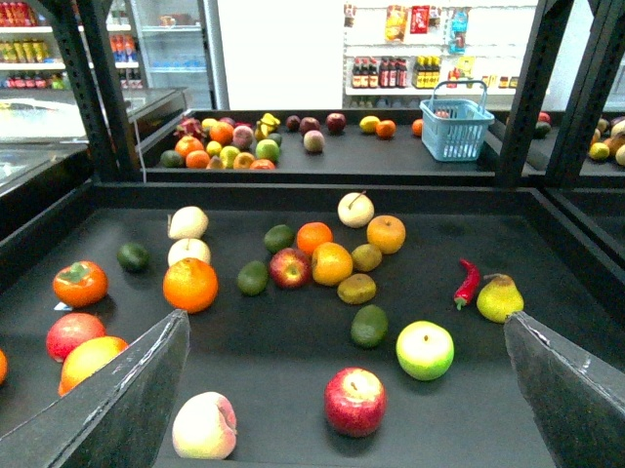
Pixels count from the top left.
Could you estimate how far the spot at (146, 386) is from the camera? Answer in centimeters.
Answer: Somewhere near 7.9cm.
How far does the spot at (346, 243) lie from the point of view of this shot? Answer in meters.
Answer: Somewhere near 0.956m.
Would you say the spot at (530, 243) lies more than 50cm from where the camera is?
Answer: Yes
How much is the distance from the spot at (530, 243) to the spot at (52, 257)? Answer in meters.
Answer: Around 1.118m, point to point.
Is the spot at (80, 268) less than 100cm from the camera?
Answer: Yes
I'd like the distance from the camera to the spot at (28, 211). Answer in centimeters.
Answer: Roughly 88.2cm.
